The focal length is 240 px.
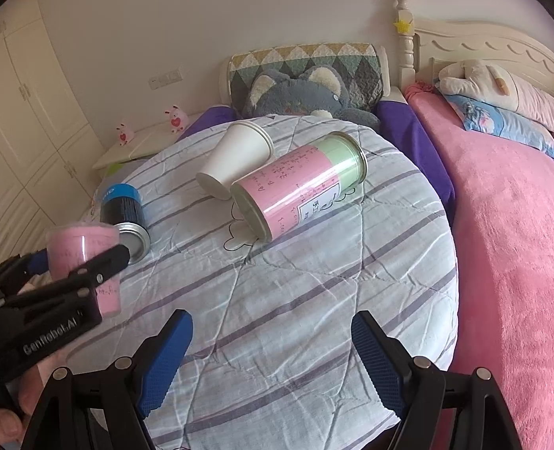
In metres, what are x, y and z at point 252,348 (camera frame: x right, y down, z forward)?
(-0.019, 0.095, 0.172)

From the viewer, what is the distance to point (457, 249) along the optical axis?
0.449m

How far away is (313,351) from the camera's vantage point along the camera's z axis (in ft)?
0.528

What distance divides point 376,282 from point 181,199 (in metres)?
0.275

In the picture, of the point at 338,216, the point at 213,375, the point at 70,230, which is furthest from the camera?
the point at 338,216

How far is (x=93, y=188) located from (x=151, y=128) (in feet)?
2.643

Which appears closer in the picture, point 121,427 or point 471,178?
point 121,427

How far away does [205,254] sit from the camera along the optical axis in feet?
0.821

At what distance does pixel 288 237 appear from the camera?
0.244 meters

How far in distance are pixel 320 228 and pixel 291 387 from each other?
0.153m

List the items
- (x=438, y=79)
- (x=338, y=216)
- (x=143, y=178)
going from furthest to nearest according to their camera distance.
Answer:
1. (x=438, y=79)
2. (x=143, y=178)
3. (x=338, y=216)

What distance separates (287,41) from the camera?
0.939m

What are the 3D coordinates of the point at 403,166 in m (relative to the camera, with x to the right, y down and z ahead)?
(0.171, -0.083, 0.294)

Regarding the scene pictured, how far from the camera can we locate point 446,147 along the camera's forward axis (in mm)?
570

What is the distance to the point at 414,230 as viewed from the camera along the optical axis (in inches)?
8.65

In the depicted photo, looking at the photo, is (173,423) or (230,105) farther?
(230,105)

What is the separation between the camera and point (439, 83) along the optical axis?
0.737 meters

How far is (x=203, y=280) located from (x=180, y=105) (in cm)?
145.7

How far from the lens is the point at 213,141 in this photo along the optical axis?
0.437 meters

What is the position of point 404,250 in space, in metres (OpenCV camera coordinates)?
(0.120, 0.021, 0.206)

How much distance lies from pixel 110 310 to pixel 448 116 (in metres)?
1.060

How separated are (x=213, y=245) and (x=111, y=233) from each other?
122 millimetres

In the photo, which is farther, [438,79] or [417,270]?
[438,79]
